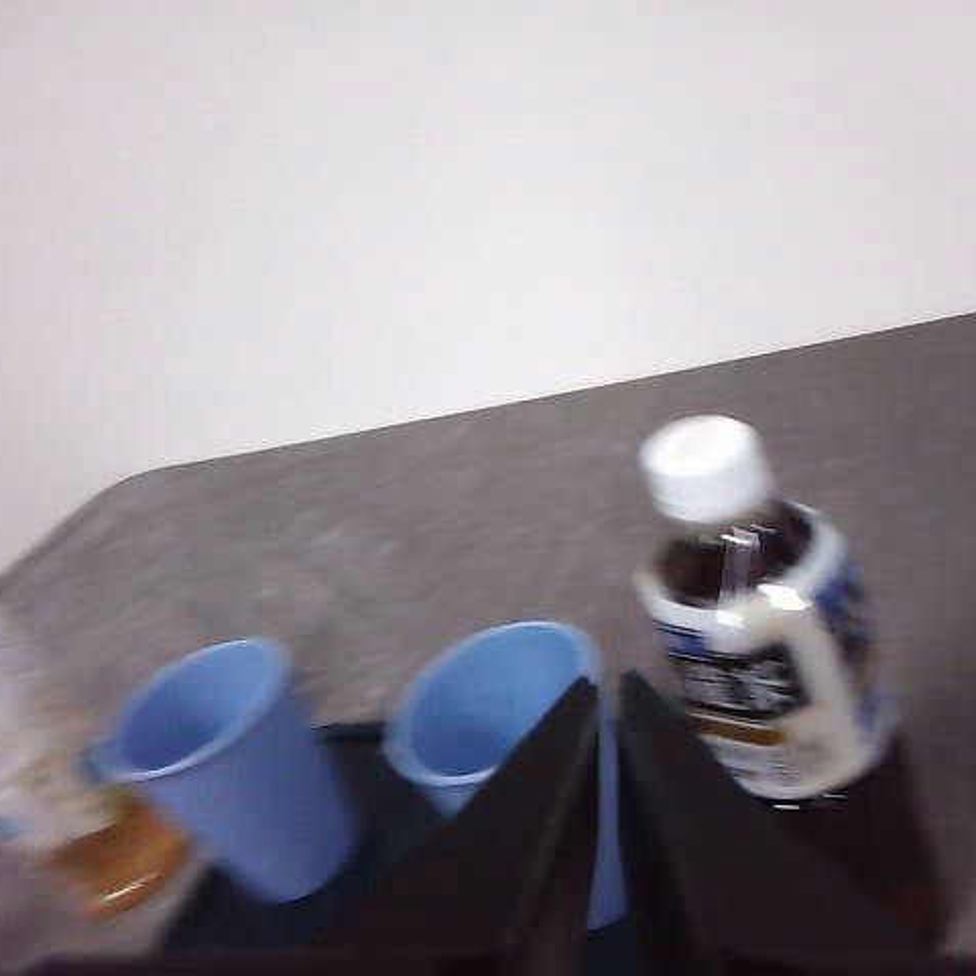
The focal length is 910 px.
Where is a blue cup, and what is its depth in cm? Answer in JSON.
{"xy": [269, 794], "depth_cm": 40.4}
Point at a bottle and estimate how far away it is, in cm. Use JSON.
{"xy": [753, 594], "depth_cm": 26.6}
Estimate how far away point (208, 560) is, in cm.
78.8
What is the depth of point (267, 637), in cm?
65.1
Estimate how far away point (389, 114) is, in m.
0.751
